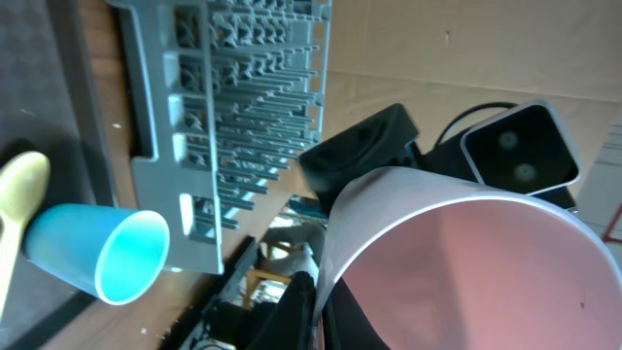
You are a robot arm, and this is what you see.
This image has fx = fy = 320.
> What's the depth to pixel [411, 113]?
84.6 cm or so.
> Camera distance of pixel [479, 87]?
Close to 78.9 cm.
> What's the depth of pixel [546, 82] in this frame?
75.8 cm or so.
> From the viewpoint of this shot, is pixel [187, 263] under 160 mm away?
no
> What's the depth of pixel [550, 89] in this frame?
Around 76.4 cm.
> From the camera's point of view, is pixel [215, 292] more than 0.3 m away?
yes
